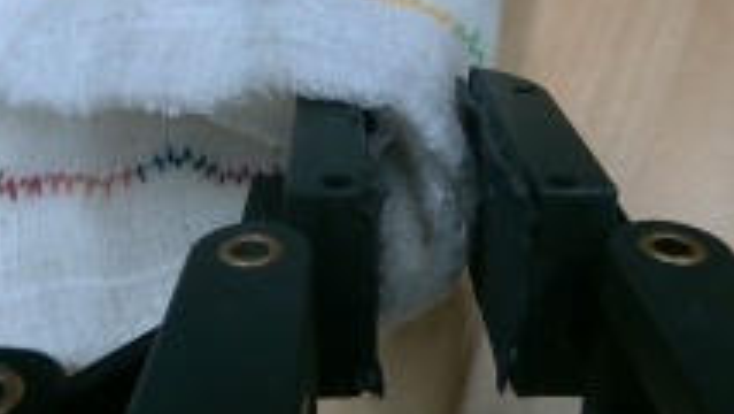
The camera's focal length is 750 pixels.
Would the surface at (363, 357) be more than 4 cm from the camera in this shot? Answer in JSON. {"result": true}
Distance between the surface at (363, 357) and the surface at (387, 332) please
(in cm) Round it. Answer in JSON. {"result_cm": 4}
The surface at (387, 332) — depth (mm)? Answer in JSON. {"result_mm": 114}
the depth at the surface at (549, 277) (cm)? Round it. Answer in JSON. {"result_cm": 8}
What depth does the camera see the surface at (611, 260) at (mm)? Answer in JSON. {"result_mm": 69}
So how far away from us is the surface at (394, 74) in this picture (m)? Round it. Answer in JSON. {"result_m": 0.09}
